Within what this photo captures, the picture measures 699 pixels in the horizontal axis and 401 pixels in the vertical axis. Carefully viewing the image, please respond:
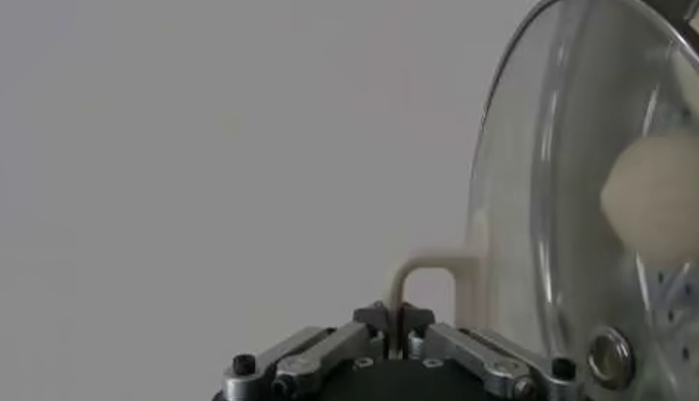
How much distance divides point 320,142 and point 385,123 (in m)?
0.082

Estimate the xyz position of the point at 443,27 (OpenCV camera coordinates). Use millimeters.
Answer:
(116, -214, 599)

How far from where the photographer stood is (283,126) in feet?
1.934

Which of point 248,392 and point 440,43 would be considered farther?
point 440,43

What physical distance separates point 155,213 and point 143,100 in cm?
13.6

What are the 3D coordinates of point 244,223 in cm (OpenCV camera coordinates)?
(-12.5, 2.7, 58.0)

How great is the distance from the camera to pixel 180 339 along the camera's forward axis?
57.2 cm

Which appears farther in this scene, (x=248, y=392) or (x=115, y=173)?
(x=115, y=173)

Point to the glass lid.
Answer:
(538, 161)

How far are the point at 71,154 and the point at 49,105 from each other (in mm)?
66

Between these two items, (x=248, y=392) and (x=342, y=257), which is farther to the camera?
(x=342, y=257)

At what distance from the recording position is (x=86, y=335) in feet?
1.890

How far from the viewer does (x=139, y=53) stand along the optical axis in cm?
59.7

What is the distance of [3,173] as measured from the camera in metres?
0.587

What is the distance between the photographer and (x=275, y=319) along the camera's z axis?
1.872 ft

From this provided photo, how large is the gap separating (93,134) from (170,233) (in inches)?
5.94

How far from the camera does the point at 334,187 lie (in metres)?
0.582

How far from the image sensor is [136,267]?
58.0 cm
